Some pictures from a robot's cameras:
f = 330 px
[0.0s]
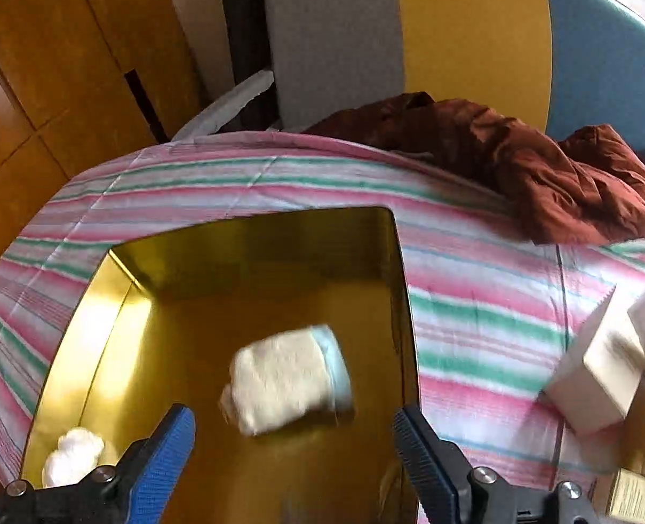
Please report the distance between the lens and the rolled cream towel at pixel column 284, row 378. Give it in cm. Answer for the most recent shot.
17.4 cm
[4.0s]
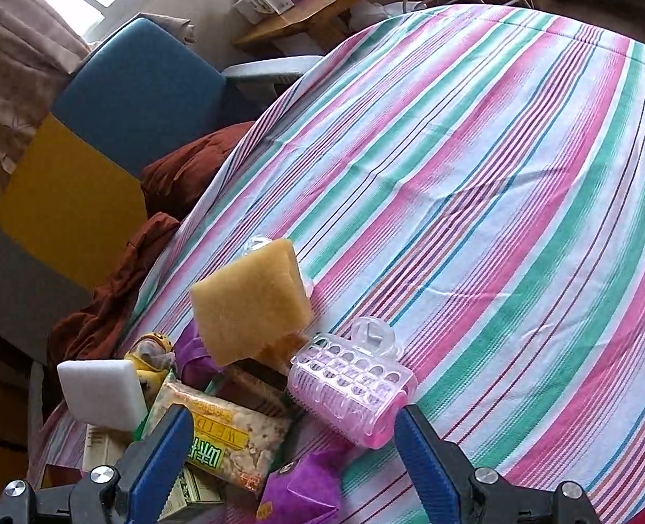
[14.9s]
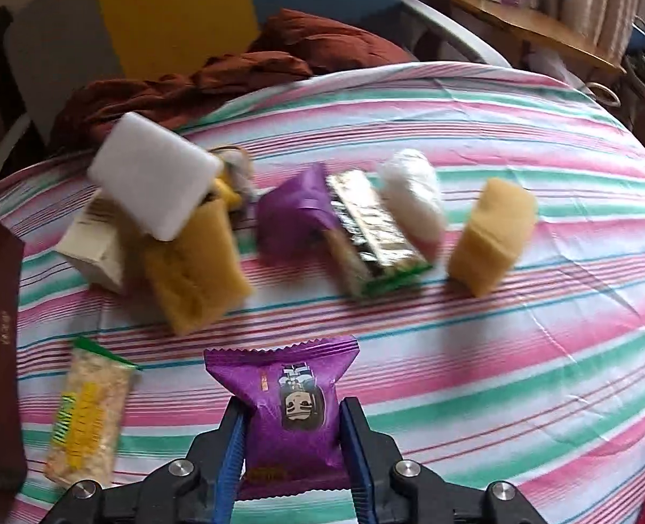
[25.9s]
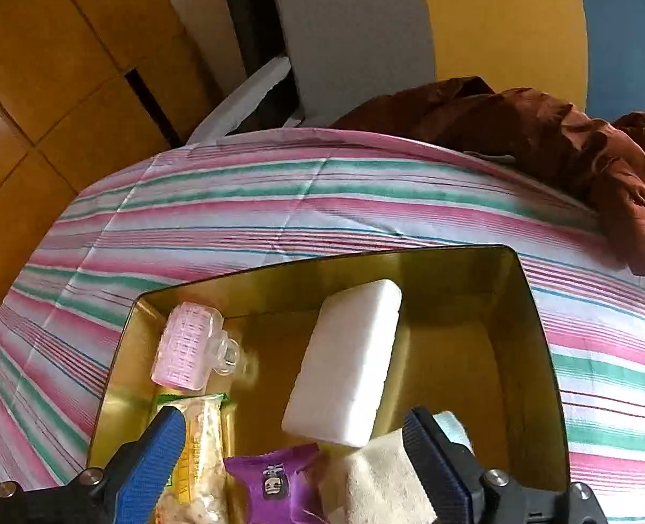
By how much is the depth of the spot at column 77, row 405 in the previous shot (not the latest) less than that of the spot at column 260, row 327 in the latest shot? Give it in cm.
9.4 cm
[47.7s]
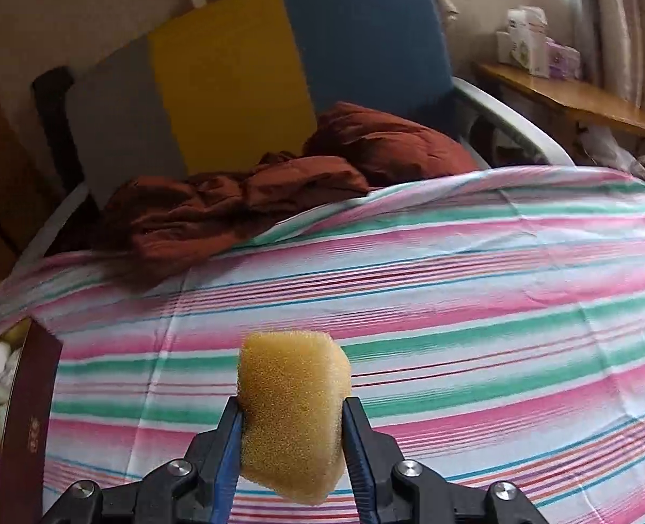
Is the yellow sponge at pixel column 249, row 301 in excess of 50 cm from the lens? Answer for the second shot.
no
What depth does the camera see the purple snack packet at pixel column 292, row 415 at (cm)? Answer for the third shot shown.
9.3 cm
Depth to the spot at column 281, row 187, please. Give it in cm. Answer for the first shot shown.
37.3 cm
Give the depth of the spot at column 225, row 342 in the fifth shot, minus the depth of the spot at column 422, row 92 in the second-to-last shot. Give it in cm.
-20.4 cm
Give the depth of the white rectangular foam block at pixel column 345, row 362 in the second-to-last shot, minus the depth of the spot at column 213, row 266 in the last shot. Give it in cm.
-15.4 cm
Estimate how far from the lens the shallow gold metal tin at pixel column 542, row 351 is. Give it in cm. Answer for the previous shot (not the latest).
13.1 cm
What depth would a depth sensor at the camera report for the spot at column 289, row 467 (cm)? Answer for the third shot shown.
9.0 cm
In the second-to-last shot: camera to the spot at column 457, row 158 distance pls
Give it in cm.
29.7 cm
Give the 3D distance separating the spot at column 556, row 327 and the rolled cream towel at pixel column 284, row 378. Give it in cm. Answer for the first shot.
21.3 cm
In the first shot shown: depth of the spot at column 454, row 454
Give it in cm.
7.3 cm
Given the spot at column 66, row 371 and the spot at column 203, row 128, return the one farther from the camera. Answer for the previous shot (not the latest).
the spot at column 203, row 128
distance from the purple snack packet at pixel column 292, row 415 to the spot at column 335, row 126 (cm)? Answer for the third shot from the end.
27.9 cm
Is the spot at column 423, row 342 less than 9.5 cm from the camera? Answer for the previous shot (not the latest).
no
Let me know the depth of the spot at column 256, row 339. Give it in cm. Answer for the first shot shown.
24.2 cm
